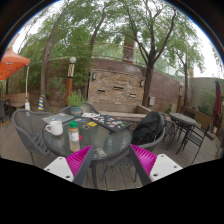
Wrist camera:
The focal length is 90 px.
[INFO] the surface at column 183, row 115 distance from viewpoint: 1.65 m.
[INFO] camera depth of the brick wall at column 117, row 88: 3.67 m.
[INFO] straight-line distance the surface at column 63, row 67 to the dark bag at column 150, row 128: 3.42 m.
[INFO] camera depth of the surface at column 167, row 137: 2.08 m.
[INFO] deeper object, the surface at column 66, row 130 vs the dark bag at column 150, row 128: The dark bag at column 150, row 128.
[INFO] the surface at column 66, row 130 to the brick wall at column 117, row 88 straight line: 3.32 m.
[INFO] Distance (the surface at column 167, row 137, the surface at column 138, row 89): 2.54 m.
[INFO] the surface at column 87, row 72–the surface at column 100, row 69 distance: 0.75 m.
